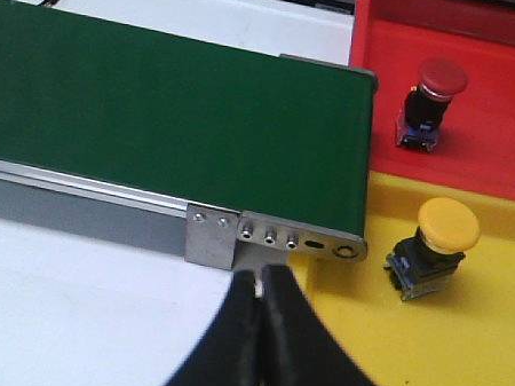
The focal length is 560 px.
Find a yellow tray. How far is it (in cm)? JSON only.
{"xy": [512, 355], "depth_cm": 37.6}
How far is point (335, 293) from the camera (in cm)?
39.1
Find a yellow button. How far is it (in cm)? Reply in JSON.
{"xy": [449, 223], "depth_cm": 34.6}
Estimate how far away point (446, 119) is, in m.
0.512
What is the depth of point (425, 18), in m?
0.582
